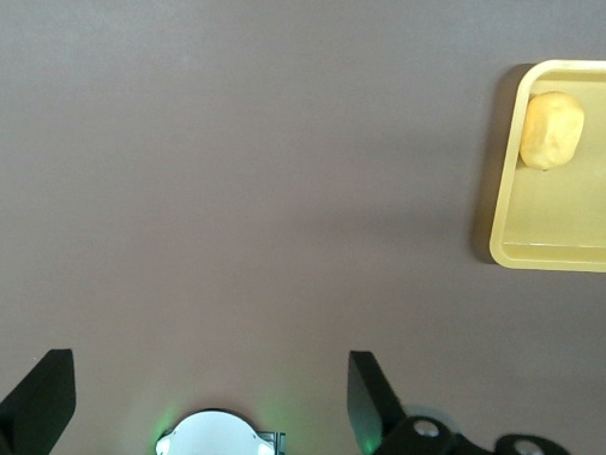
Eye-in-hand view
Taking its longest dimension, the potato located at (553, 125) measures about 92 millimetres.
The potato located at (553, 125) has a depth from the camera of 539 millimetres.
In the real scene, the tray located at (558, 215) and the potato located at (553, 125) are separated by 135 millimetres, point to point.
